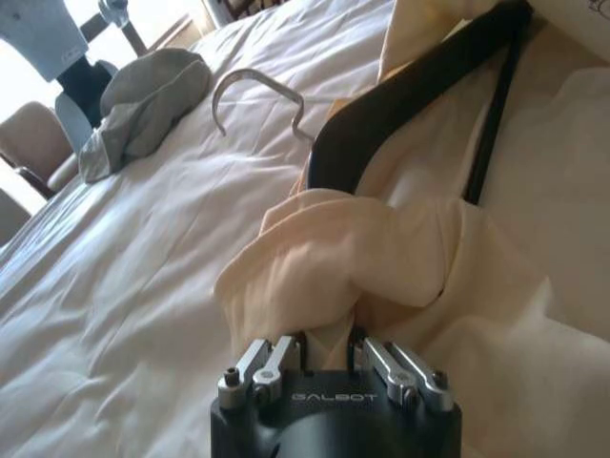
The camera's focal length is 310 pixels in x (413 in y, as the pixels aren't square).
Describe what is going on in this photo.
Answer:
A robot gripper is holding pale peach or cream fabric above a bed-like surface covered in white cloth. A black clothes hanger with a metal hook lies partly inside the fabric. In the background are a crumpled grey cloth, a chair and part of another machine near a bright window.
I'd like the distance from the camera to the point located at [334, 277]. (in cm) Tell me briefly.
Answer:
The point located at [334, 277] sits 18 cm from the camera.
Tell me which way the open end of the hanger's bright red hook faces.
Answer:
The hook is silvery metal, not red.
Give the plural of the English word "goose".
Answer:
Geese
